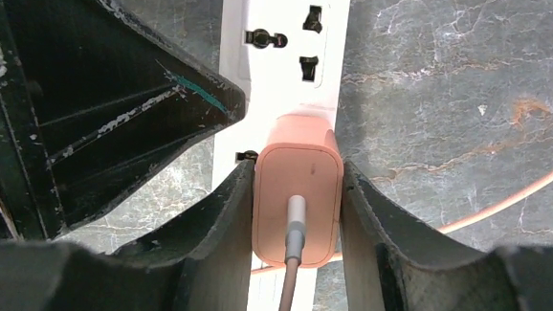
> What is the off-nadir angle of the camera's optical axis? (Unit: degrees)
18
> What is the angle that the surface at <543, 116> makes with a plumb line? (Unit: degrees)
90
